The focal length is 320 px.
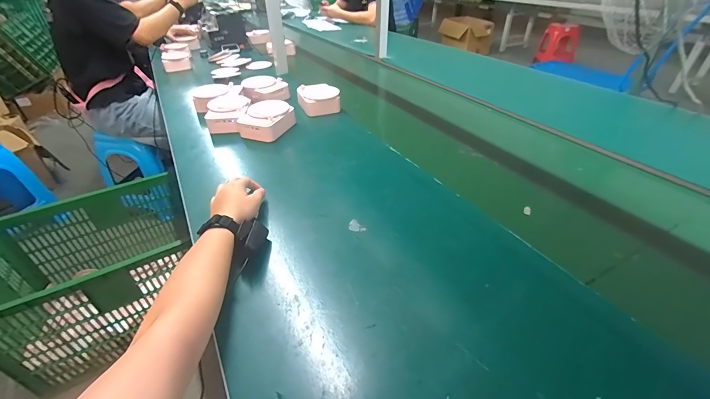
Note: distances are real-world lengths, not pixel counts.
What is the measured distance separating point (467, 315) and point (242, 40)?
5.425 feet

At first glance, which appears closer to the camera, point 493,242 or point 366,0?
point 493,242

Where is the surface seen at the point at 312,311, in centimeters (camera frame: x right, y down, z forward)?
(-5.3, 14.1, 40.5)

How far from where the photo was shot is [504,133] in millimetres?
921

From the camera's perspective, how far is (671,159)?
3.225 ft

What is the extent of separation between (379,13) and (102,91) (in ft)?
4.048

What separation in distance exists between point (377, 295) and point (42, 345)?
1.136 meters

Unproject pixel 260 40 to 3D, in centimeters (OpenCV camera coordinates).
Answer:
(-48.0, -81.2, 164.1)

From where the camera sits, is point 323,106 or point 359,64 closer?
point 323,106

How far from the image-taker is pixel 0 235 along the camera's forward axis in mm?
1072

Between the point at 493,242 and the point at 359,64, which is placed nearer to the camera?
the point at 493,242

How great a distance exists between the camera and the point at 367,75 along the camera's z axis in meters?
2.194

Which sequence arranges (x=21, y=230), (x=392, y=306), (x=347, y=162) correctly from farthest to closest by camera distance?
(x=21, y=230)
(x=347, y=162)
(x=392, y=306)

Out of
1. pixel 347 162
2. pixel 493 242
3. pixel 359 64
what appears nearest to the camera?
pixel 493 242

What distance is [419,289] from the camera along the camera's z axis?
16.73 inches

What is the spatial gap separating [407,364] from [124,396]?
25.6cm

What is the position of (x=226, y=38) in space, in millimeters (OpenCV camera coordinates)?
(-624, -783, 1565)

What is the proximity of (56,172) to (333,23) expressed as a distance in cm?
210.5

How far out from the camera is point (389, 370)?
345 mm

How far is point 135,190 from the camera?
4.249 feet

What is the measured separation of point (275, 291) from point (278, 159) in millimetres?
405

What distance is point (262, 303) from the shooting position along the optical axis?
41.8 cm

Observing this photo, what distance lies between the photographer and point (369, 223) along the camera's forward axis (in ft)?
1.752
